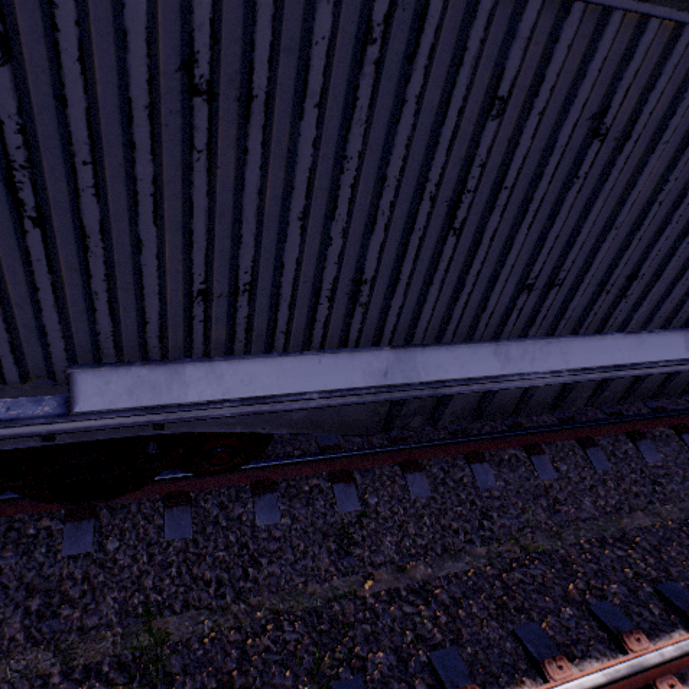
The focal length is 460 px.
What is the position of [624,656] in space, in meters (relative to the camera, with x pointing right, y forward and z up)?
(2.11, 3.87, -2.36)

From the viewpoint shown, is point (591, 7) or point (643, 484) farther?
point (643, 484)

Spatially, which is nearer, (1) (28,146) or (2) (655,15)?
(1) (28,146)

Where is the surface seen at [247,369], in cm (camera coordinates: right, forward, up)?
(-69, 323, -16)

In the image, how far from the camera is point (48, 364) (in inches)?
110

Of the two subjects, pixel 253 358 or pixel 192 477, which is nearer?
pixel 253 358

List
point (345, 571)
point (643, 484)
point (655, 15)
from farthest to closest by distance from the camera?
point (643, 484)
point (345, 571)
point (655, 15)

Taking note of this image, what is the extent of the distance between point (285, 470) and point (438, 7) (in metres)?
3.82

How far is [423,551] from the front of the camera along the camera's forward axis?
4410 mm

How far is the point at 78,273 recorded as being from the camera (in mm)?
2509

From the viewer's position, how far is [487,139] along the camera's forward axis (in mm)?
2777

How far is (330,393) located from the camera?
3.47 m

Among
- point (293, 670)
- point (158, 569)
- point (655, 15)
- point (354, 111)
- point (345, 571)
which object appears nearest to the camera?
point (354, 111)

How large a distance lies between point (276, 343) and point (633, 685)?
142 inches

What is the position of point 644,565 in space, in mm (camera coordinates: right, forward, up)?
(2813, 4752, -2062)

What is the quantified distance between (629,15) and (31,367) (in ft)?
13.5

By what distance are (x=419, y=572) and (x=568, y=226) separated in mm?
3155

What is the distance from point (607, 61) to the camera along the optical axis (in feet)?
8.99

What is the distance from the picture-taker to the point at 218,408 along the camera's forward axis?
10.4 ft

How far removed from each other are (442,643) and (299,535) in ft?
4.48

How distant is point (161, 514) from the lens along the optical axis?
401cm

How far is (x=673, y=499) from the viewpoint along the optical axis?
5.55 metres

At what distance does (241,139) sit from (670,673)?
4.86 m
